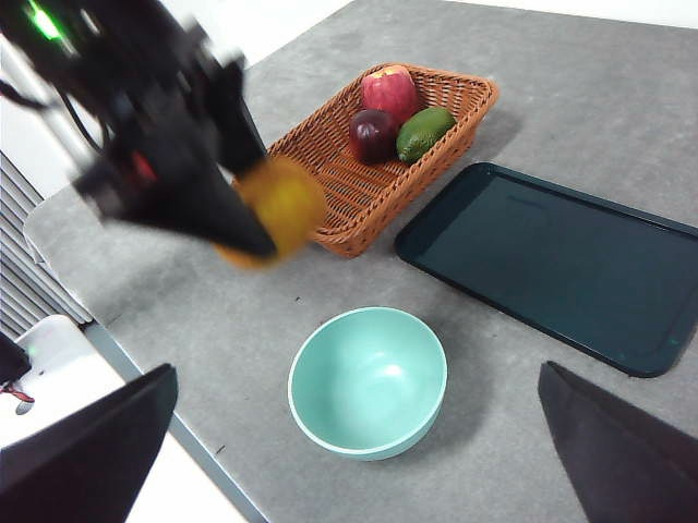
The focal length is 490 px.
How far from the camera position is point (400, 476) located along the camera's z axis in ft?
1.192

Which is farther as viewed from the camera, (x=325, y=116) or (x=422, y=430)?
(x=325, y=116)

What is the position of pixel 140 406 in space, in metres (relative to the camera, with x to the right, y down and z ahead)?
(-0.046, 0.031, 0.104)

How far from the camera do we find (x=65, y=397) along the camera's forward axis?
48.3cm

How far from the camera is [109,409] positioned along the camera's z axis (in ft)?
0.319

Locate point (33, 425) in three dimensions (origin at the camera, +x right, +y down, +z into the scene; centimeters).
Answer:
(-30.8, 15.7, 46.7)

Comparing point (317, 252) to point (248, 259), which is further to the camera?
point (317, 252)

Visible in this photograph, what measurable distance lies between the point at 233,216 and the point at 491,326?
262mm

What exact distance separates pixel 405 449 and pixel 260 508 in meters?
0.124

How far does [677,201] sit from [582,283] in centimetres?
13.9

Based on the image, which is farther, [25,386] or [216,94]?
[25,386]

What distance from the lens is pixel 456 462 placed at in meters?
0.360

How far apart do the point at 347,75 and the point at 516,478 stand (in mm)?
645

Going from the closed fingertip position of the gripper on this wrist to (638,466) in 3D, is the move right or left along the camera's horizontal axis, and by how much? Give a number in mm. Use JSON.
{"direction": "right", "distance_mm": 47}

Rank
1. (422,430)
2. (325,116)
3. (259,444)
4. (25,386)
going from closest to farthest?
(422,430) < (259,444) < (25,386) < (325,116)

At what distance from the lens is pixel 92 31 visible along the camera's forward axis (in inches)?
8.21

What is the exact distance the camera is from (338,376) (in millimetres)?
413

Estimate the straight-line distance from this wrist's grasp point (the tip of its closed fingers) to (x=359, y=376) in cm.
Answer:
30.0

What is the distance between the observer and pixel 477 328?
430 millimetres

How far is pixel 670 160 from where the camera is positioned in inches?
19.94

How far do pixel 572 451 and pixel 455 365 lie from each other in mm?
311

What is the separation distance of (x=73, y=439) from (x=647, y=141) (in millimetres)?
598

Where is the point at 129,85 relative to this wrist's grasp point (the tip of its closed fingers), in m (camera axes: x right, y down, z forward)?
(-0.102, -0.107, 0.095)

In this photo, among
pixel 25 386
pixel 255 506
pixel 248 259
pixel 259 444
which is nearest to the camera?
pixel 248 259

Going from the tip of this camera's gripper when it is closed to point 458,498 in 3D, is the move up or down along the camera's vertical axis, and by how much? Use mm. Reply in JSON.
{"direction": "down", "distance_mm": 137}

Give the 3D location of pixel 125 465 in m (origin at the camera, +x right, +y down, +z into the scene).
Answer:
(-0.047, 0.042, 0.101)

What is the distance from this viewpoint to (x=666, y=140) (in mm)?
528
